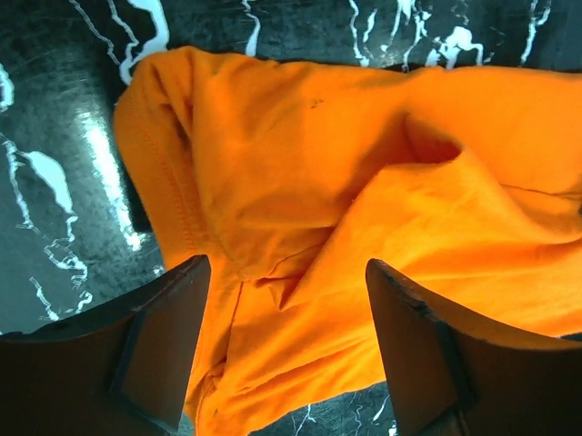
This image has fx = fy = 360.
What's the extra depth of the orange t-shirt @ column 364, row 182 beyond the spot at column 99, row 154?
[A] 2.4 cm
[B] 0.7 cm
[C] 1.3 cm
A
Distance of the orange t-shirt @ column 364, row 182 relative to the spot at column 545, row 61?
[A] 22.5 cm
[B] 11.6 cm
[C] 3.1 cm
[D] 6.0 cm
B
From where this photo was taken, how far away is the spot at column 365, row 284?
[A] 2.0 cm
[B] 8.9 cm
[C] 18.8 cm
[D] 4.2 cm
C
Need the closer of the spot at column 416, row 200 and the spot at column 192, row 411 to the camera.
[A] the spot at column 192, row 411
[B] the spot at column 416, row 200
B
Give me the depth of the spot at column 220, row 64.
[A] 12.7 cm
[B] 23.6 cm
A
